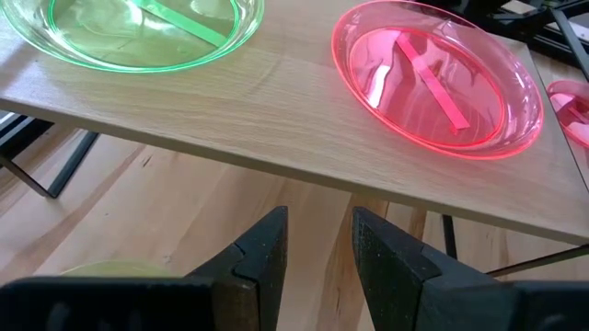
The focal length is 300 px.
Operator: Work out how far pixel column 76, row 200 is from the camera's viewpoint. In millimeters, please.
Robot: Pixel column 76, row 200 sits about 279mm away.
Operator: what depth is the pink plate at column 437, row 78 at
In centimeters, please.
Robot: It's about 22.8cm away.
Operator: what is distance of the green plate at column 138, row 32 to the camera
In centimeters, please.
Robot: That's 19.4cm.
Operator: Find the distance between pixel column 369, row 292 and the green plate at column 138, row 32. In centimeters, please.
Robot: Approximately 20.8cm.
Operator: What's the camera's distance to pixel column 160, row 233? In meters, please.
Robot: 0.278m or so.
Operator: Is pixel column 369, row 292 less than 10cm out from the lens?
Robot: yes
